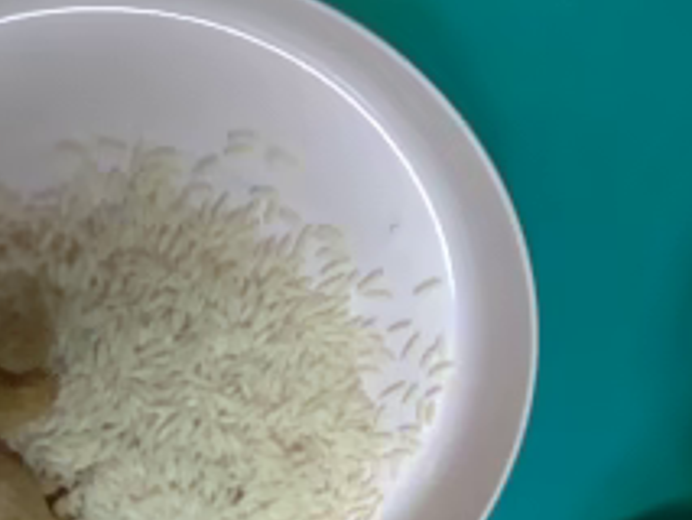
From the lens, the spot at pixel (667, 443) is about 28.3 centimeters away.
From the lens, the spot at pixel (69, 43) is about 20.9 centimeters away.
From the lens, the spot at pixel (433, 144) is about 22.1 centimeters away.
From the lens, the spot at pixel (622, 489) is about 28.6 centimeters away.
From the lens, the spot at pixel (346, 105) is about 22.3 centimeters away.
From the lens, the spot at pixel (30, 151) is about 21.5 centimeters away.
